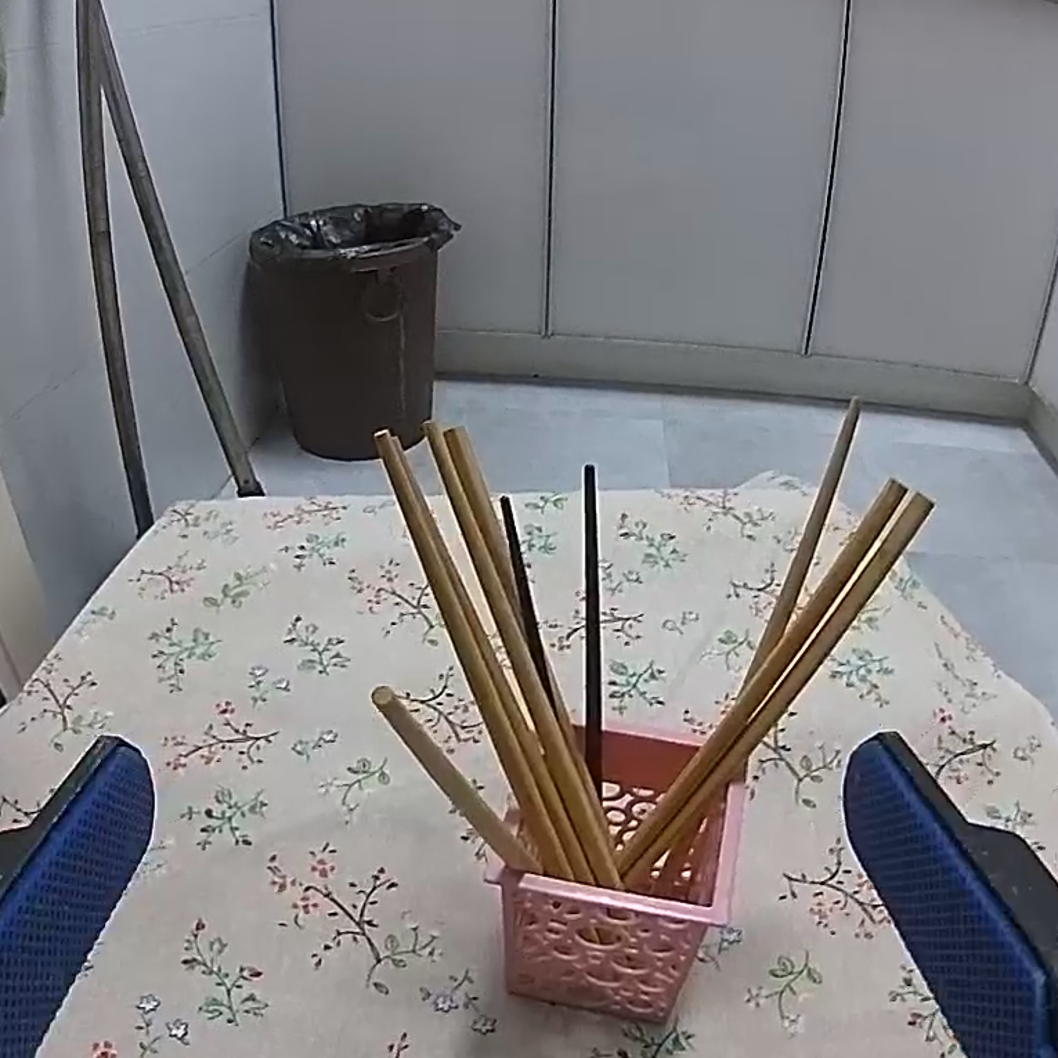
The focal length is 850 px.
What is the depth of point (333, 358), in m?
1.080
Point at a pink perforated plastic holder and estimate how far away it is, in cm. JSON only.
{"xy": [576, 945], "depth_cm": 27.2}
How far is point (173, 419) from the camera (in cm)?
95.0
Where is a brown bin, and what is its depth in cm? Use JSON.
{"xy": [346, 282], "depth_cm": 101.3}
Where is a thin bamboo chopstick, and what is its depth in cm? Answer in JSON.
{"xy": [506, 744], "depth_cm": 27.0}
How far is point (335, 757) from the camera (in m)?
0.409
